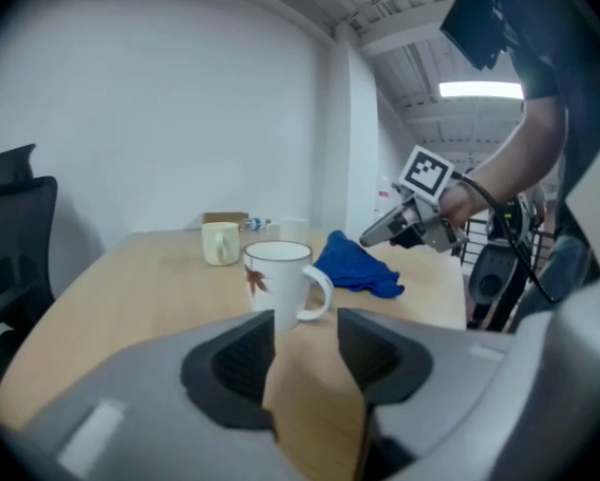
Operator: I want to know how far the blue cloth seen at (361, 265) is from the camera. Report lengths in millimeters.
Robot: 279 mm.
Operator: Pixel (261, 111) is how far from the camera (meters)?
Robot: 0.800 m.
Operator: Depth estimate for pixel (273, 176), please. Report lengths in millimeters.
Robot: 967 mm.
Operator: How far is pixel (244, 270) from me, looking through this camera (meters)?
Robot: 0.339 m.
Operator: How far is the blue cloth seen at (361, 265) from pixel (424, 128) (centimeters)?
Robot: 417.8 cm.
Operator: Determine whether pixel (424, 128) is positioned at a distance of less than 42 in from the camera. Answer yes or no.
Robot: No.
